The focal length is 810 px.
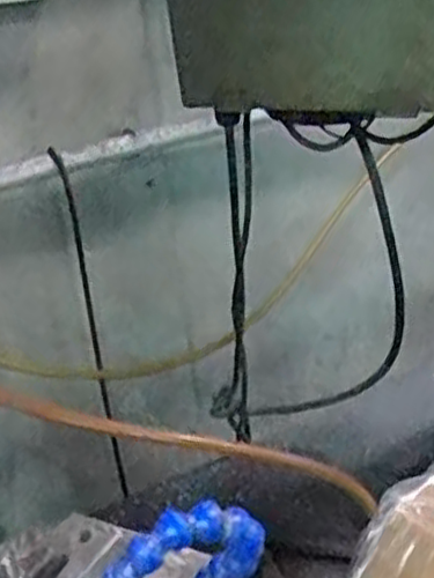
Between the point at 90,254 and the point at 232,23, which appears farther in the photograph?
the point at 90,254

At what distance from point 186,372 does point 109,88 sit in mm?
449

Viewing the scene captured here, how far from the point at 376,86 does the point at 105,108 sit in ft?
1.758

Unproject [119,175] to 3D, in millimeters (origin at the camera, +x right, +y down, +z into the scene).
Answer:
(-135, -159, 1137)

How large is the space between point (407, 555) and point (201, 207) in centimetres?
66.0

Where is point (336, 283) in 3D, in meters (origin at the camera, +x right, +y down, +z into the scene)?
(0.212, -0.009, 1.440)

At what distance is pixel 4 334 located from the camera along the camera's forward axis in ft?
3.749

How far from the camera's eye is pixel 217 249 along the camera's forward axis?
125.0 cm

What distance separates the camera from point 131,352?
4.083 feet

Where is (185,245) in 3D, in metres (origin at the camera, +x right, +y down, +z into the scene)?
(-0.047, -0.066, 1.231)

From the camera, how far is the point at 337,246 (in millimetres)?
1405

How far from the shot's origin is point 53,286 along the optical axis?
1160 millimetres

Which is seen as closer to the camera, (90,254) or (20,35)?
(20,35)

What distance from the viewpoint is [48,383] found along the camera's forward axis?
3.902 feet

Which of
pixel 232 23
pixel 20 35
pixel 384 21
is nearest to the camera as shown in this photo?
pixel 384 21

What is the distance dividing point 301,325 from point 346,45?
31.04 inches

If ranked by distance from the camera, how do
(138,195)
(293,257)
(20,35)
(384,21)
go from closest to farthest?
(384,21), (20,35), (138,195), (293,257)

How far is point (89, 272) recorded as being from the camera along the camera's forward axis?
46.28 inches

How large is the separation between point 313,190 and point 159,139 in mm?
304

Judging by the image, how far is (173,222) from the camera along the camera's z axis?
1206mm

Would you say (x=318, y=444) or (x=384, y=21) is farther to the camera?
(x=318, y=444)

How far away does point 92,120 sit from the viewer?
1.150 m

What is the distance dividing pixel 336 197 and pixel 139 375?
43.1 cm
